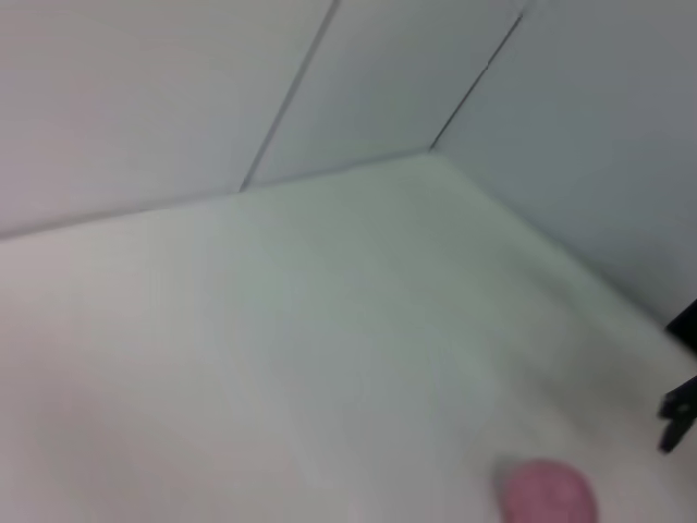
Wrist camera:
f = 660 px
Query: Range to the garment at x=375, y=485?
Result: garment not found
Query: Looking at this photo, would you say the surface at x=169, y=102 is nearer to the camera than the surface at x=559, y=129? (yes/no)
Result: yes
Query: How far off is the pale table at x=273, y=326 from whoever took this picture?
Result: about 19.4 inches
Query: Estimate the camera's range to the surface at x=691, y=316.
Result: about 33.1 inches
